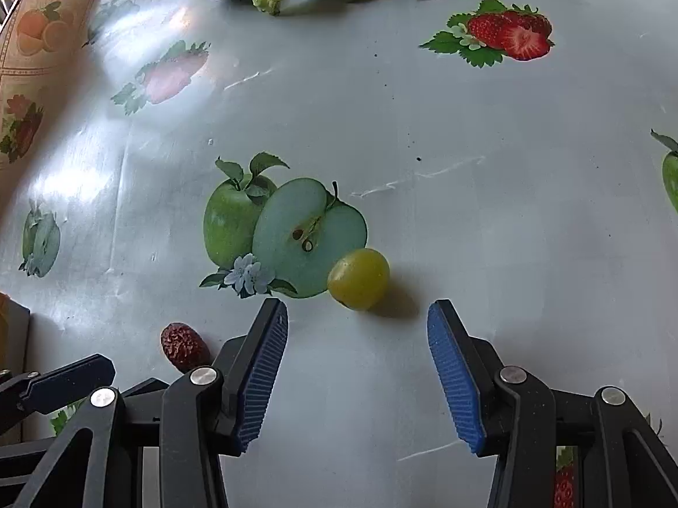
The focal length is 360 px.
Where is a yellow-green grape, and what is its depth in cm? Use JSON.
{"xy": [356, 280], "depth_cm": 14.0}
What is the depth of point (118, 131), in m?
0.231
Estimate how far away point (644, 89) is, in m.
0.158
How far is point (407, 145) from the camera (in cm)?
18.1
